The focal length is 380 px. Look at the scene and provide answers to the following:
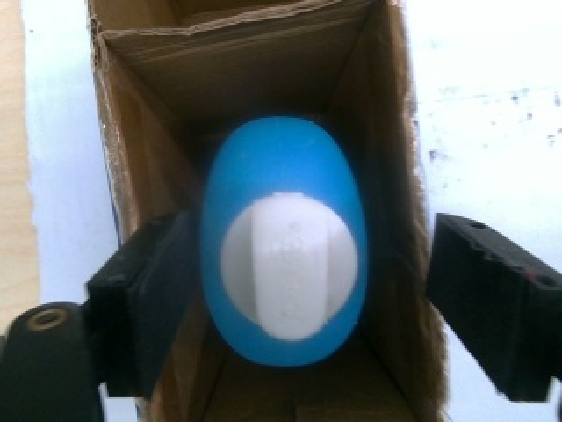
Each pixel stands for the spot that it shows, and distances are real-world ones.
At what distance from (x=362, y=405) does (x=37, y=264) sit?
0.895 ft

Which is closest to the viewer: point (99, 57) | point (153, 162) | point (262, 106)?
point (99, 57)

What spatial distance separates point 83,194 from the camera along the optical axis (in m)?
0.293

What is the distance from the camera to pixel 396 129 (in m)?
0.129

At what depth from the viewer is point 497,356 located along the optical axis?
0.075m

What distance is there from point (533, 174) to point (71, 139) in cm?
35.4

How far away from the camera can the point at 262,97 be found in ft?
0.653

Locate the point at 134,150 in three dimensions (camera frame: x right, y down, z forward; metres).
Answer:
(-0.051, -0.021, 0.132)

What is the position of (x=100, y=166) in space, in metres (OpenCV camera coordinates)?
(-0.140, -0.035, 0.293)

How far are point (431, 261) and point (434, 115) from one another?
22.2cm

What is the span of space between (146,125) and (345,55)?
0.293 feet

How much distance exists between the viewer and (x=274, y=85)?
18.5 cm

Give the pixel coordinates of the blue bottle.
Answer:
(281, 185)

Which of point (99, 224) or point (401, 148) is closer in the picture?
point (401, 148)

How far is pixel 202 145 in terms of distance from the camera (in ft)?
0.843

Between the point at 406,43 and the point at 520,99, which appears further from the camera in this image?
the point at 520,99

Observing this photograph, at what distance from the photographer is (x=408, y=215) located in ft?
0.414

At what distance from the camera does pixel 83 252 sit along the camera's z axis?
0.292m
